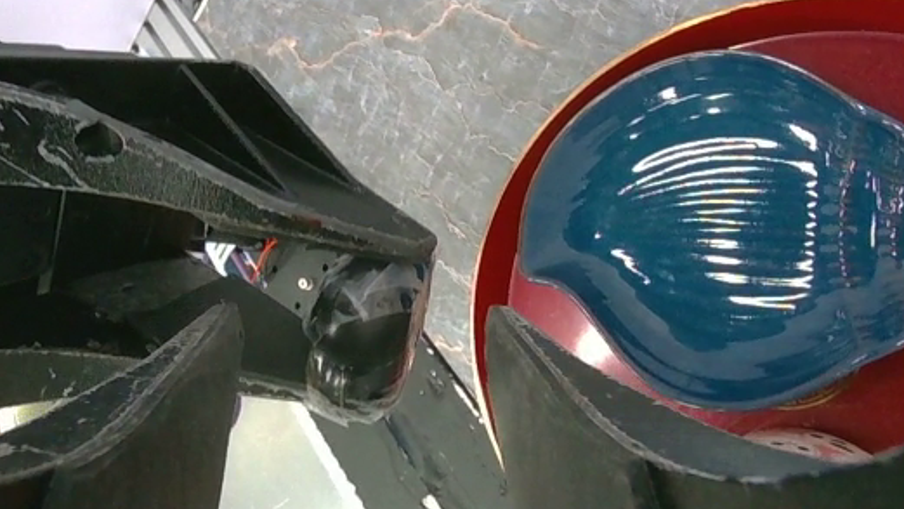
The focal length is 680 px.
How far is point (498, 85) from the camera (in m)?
0.428
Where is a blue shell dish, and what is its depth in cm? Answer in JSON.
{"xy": [727, 211], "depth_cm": 30.6}
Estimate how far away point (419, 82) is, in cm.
47.2
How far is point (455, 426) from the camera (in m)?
0.421
